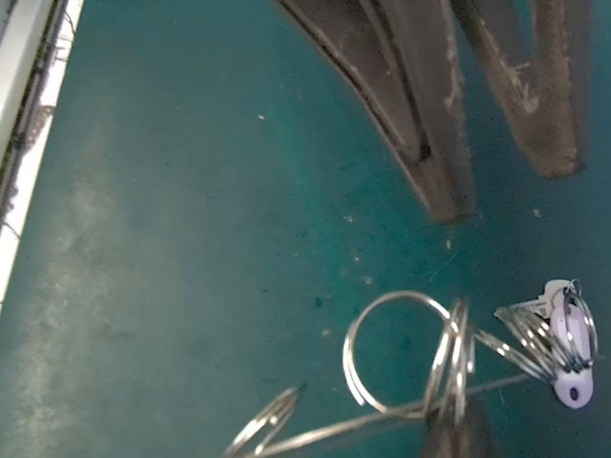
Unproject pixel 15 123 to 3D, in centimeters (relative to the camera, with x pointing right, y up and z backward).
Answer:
(-13.8, 5.3, -29.2)

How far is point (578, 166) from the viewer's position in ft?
0.271

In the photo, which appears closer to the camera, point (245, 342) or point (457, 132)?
point (457, 132)

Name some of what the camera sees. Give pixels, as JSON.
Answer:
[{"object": "key", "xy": [570, 354]}]

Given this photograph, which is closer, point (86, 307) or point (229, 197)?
point (86, 307)

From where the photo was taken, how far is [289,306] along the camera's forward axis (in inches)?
10.10

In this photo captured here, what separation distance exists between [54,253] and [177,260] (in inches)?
1.93

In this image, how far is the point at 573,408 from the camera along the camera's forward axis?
24.2 cm

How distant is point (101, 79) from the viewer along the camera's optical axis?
294 mm

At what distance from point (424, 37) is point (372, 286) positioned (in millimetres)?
195

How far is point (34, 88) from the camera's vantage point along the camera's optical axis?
297mm

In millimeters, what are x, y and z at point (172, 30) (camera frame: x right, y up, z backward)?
(-74, 110, -308)

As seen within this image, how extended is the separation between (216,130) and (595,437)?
24.9cm

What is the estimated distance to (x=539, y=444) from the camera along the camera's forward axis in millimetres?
238

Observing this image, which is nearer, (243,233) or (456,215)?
(456,215)

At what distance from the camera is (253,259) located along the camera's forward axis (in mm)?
264

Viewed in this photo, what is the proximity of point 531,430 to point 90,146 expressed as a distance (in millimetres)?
254

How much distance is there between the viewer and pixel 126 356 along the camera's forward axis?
0.815 ft
